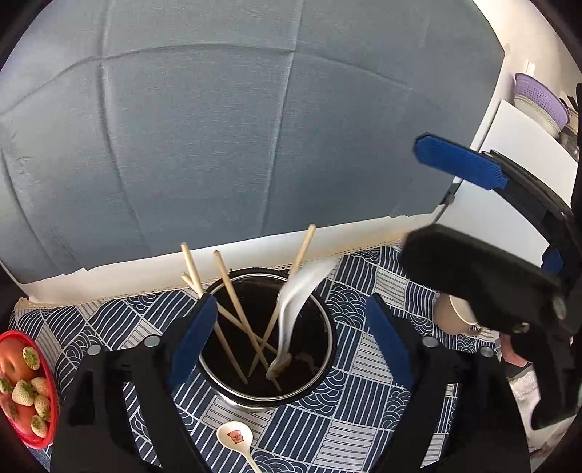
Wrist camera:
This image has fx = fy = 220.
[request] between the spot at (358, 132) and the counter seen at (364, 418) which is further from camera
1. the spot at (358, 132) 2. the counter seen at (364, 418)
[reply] 1
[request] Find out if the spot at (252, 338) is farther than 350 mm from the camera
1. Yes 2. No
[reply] 2
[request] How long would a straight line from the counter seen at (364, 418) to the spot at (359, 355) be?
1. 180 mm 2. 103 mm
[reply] 2
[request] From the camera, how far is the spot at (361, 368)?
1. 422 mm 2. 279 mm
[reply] 2
